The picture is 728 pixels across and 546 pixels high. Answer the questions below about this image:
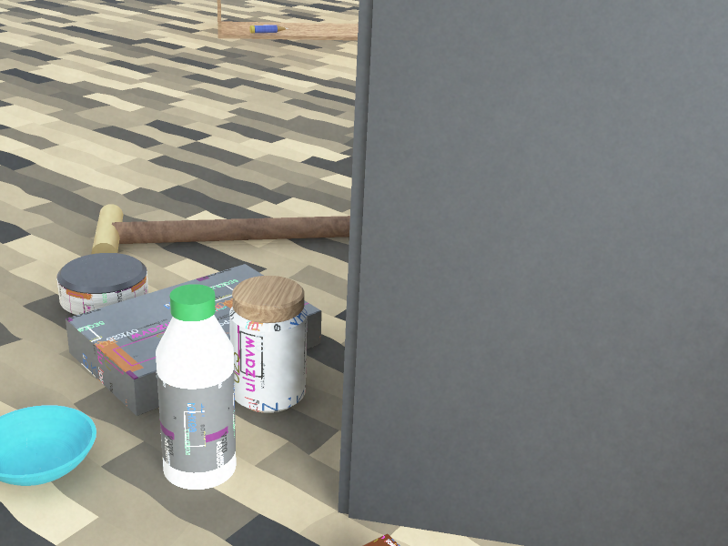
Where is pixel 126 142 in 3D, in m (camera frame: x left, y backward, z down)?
(0.353, -1.339, -0.194)

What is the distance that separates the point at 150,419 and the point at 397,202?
31.8 cm

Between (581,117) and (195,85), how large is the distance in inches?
50.07

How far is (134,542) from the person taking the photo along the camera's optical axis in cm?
59.7

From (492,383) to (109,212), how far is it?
0.614 metres

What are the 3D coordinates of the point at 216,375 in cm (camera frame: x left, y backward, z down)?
(10.1, -61.2, 7.0)

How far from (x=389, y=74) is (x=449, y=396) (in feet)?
0.680

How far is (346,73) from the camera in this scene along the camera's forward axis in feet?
5.850

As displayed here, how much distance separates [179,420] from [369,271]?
0.185 m

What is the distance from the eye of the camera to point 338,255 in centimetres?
101.6

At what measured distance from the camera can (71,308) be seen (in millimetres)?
857

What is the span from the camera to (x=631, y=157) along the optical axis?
48.5 centimetres

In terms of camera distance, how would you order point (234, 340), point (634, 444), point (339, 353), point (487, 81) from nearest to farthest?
point (487, 81) < point (634, 444) < point (234, 340) < point (339, 353)

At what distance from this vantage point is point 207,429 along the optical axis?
2.057 ft

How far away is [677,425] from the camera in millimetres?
550

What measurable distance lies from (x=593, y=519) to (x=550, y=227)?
21.0 centimetres

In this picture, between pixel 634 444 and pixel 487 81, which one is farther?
pixel 634 444

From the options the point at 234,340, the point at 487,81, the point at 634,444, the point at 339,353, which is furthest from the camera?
the point at 339,353

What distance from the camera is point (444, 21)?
47.2cm

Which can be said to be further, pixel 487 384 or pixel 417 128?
pixel 487 384

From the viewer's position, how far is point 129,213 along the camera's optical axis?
1097 millimetres

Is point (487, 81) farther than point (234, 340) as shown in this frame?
No

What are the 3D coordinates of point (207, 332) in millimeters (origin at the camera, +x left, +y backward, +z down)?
(105, -608, 40)
